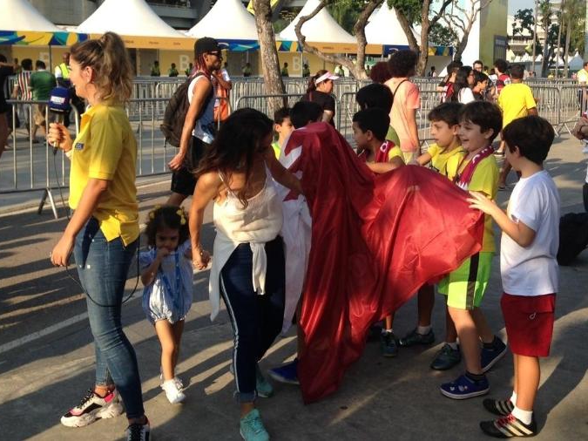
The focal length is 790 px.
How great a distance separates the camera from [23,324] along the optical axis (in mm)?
5778

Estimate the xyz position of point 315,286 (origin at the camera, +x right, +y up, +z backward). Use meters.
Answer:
(0.12, -0.36, -4.35)

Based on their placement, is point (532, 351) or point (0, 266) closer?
point (532, 351)

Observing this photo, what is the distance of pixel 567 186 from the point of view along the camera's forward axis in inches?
455

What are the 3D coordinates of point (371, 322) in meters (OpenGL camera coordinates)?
(0.43, -0.57, -4.43)

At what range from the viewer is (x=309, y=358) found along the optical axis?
4.35 m

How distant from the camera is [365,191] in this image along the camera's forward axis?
14.8ft

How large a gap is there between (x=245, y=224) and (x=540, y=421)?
1.87 metres

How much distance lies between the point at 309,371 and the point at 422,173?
1255 mm

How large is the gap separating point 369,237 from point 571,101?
17.5 metres

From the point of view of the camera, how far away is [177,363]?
4880 millimetres

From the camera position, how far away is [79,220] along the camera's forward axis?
11.7 ft

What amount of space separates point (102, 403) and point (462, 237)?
6.78 feet

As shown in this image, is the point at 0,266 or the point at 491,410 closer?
the point at 491,410

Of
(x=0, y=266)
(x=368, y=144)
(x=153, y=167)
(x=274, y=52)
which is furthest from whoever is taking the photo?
(x=274, y=52)

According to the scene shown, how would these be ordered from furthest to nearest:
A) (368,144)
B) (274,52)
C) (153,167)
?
(274,52), (153,167), (368,144)

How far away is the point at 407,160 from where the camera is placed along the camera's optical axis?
710 cm

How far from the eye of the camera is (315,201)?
437cm

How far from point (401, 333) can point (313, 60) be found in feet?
129

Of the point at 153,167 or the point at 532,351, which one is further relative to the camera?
the point at 153,167

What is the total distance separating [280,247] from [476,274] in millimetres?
1131

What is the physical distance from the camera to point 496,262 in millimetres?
7317

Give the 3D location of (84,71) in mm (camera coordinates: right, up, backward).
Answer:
(-955, 679, -3662)
